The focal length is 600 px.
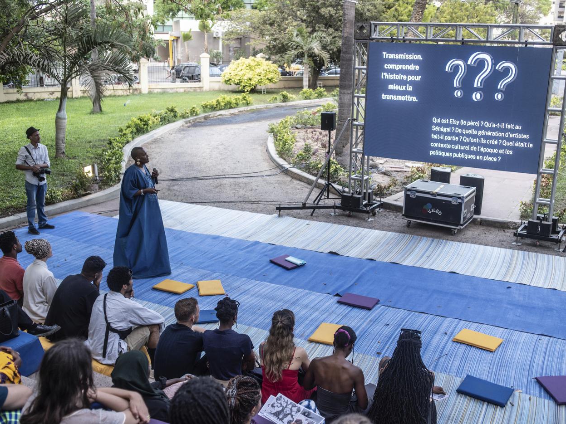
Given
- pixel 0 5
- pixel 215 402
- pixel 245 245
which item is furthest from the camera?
pixel 0 5

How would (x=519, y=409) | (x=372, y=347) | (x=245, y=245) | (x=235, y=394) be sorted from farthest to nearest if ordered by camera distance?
(x=245, y=245)
(x=372, y=347)
(x=519, y=409)
(x=235, y=394)

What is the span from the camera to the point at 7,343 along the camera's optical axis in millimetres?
5128

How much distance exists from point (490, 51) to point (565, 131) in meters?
11.0

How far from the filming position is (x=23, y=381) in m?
4.82

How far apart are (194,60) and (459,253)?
54104 millimetres

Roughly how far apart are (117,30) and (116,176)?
3737mm

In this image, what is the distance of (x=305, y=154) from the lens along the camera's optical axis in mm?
16105

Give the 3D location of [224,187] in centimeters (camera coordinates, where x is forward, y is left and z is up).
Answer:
(1424, 138, 58)

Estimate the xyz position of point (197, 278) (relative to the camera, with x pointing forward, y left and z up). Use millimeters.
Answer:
(8463, 1212, -937)

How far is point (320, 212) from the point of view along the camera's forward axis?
1227cm

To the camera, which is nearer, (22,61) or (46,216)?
(46,216)

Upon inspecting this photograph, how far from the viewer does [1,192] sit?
1246cm

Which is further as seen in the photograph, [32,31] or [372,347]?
[32,31]

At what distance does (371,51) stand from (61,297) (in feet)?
24.7

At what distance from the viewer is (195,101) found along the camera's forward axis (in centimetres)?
2827

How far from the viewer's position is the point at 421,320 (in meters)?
7.17

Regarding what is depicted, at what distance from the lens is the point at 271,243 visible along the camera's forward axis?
33.1 ft

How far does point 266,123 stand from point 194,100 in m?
6.52

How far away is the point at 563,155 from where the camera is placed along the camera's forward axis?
16999mm

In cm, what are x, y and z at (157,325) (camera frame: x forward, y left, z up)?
(583, 122, -110)

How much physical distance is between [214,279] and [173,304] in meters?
0.93

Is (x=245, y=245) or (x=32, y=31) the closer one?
(x=245, y=245)
